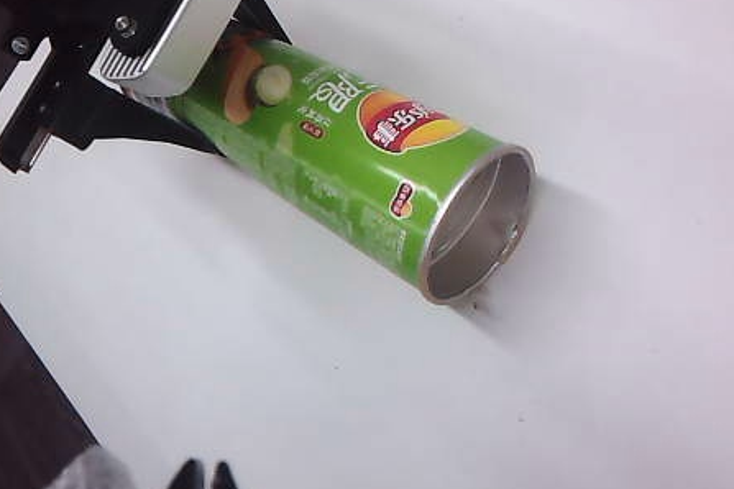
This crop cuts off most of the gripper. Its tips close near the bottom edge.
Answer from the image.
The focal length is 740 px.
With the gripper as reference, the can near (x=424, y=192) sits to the right.
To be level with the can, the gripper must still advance 0.14m.
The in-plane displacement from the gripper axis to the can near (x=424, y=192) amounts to 0.05m right and 0.05m down.
